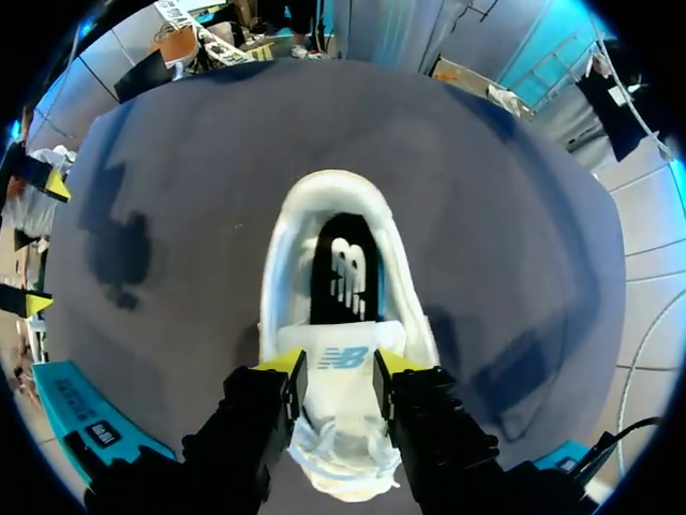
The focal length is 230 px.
In camera coordinates, the tongue at x=341, y=359 has a depth of 4 in.
The depth at the surface at x=340, y=355 is 4 in.
The 3D distance between the tongue at x=341, y=359 and the surface at x=227, y=201 comes to 8 in.
Along the camera's viewing axis, the surface at x=194, y=210 is 9 in out.
The camera's distance to the surface at x=227, y=201 comes out to 9 in.
